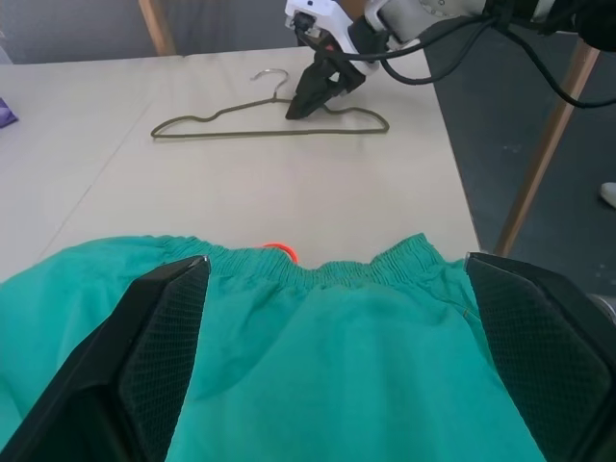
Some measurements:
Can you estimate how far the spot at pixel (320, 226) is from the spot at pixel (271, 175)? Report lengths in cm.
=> Around 8.9 cm
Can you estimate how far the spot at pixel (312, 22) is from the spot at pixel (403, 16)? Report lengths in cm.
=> Around 9.0 cm
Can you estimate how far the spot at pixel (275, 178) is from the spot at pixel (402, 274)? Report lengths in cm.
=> Around 17.5 cm
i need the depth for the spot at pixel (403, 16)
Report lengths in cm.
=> Around 35.2 cm
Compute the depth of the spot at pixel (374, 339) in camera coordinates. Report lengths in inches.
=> Around 7.6 in
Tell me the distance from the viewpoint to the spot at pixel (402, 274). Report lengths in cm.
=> Around 25.6 cm
